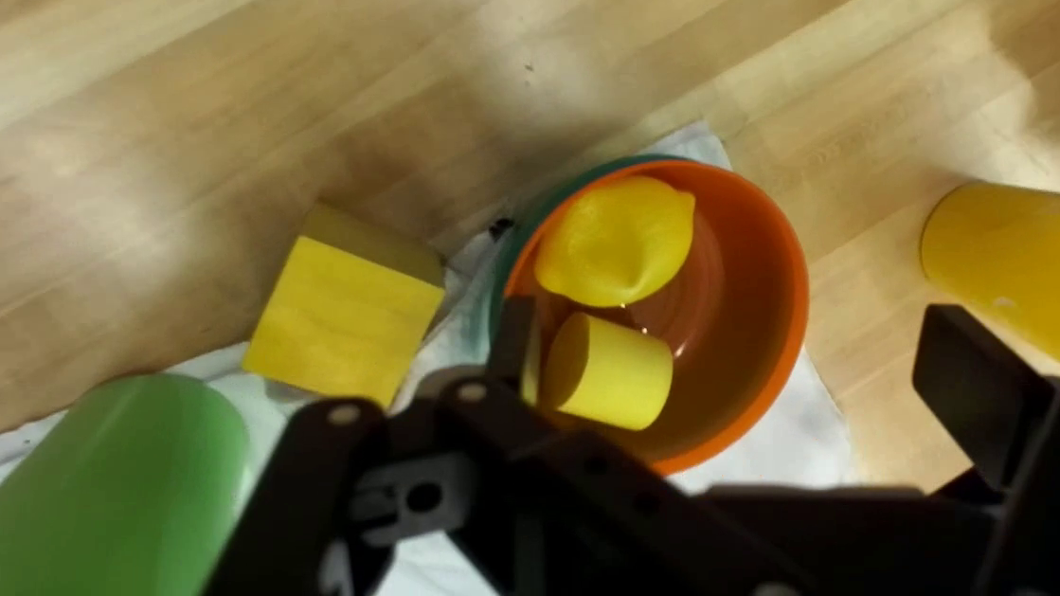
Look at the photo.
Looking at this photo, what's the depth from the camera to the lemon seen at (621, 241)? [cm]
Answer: 24.4cm.
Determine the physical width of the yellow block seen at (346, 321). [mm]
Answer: 50mm.
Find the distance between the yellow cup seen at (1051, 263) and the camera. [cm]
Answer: 28.7cm.
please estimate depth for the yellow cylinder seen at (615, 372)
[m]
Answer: 0.260m.
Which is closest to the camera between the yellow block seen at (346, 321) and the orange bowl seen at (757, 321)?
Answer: The yellow block.
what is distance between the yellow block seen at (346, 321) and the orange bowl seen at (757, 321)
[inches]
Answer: 6.5in.
